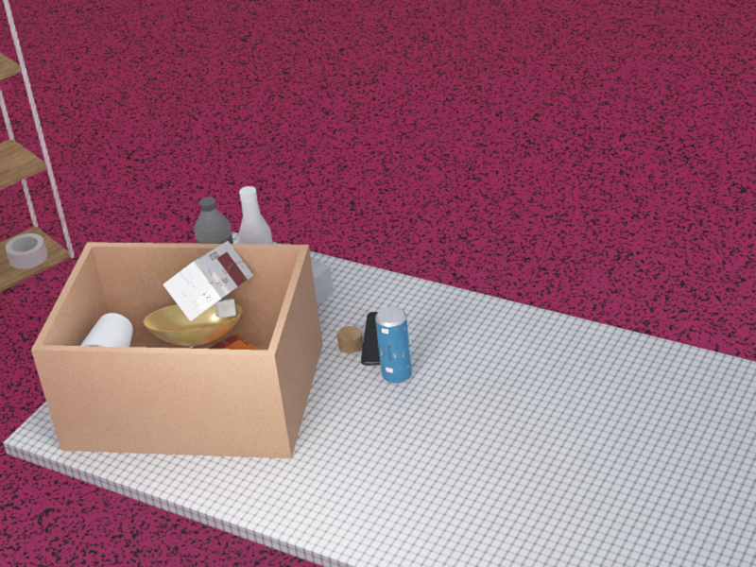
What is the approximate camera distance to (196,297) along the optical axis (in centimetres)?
234.1

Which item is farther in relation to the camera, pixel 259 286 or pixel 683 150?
pixel 683 150

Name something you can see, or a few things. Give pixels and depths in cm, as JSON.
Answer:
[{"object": "block", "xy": [225, 308], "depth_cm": 249.5}, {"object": "cylinder", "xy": [350, 339], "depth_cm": 259.7}]

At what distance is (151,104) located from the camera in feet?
16.172

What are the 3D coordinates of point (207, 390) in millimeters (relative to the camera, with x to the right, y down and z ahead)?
(-273, 172, 2337)

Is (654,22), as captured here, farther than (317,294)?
Yes

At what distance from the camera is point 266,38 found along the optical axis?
17.235 feet

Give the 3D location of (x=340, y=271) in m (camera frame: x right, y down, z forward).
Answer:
(-0.072, -0.023, 2.815)

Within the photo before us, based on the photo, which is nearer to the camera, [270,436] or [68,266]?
[270,436]

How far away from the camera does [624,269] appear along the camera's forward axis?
3.944 metres

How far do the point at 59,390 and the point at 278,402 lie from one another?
36.6 cm

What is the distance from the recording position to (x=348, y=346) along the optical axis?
8.533ft

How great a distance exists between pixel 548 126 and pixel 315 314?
218.8cm

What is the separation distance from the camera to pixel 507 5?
5296 mm

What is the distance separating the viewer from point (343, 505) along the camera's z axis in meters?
2.306

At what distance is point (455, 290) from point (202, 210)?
19.45 inches

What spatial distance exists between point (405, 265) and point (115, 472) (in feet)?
5.758

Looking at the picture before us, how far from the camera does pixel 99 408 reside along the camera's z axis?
94.33 inches
